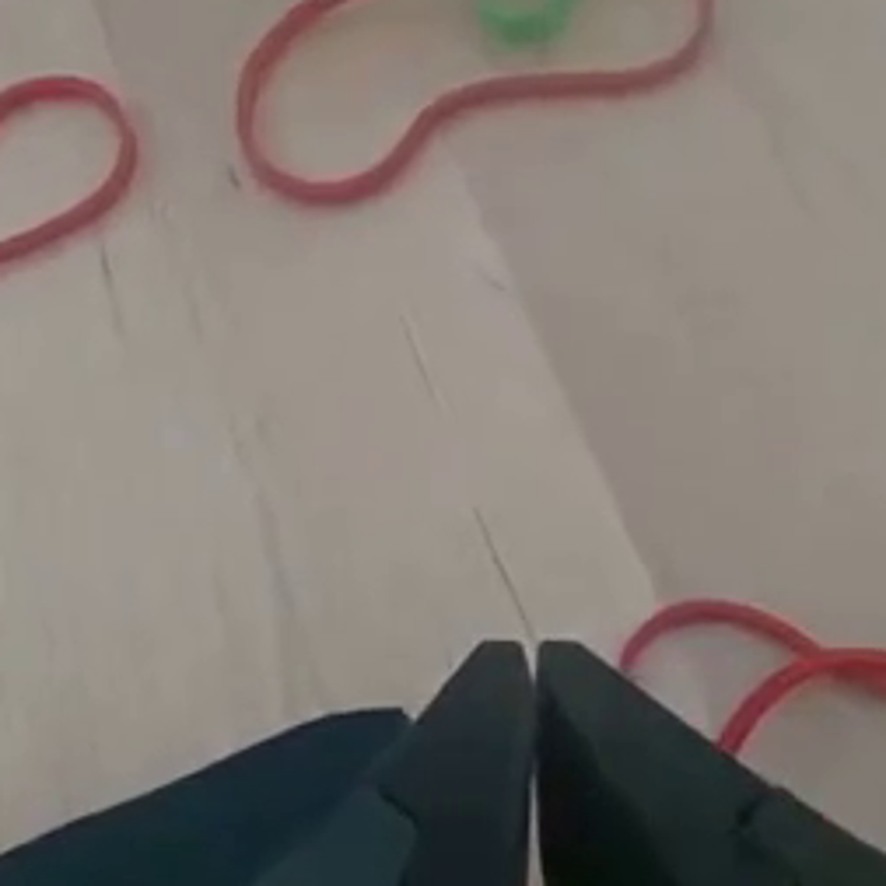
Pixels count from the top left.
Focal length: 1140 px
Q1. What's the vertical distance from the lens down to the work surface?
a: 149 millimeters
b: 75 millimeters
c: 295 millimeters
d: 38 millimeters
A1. a

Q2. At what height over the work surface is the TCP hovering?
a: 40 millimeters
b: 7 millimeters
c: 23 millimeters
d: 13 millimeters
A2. a

